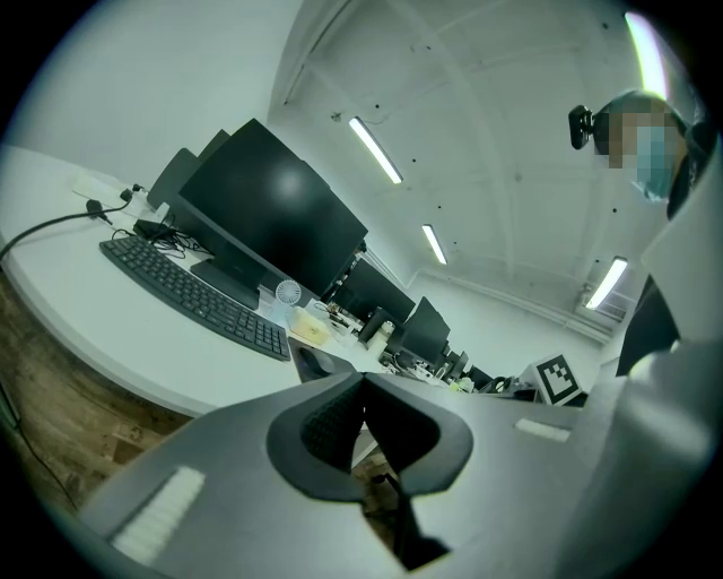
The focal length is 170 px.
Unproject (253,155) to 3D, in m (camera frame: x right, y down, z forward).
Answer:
(-0.296, -0.367, 0.353)

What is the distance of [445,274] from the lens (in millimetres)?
4542

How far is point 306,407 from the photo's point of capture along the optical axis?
6.1cm

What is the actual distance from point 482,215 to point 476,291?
2139 millimetres

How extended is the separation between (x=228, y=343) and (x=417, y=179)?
3.555 m

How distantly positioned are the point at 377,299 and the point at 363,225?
2.343 ft

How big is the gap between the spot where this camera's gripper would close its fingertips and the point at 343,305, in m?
1.035

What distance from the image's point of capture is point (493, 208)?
234.0 centimetres

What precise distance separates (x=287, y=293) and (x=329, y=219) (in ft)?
0.870

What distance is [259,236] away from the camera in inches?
16.72

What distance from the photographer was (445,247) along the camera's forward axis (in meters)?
3.965

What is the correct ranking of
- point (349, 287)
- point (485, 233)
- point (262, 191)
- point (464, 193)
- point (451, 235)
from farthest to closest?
point (451, 235) > point (485, 233) > point (464, 193) > point (349, 287) > point (262, 191)

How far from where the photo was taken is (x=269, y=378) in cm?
24.3

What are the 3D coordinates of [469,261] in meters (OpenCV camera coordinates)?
(2.734, -0.673, 3.874)

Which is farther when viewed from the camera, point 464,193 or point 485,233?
point 485,233

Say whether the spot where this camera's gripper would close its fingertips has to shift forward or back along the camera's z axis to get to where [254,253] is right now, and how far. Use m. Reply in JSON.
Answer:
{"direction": "forward", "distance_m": 0.319}

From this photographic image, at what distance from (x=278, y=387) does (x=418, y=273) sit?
5.200 m

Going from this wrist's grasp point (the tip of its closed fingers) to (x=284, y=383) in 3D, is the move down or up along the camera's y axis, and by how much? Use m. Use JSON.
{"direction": "down", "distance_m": 0.111}

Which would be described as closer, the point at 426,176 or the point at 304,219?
the point at 304,219

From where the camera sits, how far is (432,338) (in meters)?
1.048

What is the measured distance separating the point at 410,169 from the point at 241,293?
11.038 ft

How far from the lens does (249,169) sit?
359 millimetres

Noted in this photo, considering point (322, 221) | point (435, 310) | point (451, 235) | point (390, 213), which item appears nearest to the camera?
point (322, 221)

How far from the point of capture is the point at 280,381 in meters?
0.255

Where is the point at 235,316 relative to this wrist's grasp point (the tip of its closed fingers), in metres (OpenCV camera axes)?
(-0.262, 0.003, 0.187)

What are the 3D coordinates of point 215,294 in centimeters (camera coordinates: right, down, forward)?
(-31.0, 1.3, 29.7)

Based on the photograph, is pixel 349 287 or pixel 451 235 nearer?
pixel 349 287
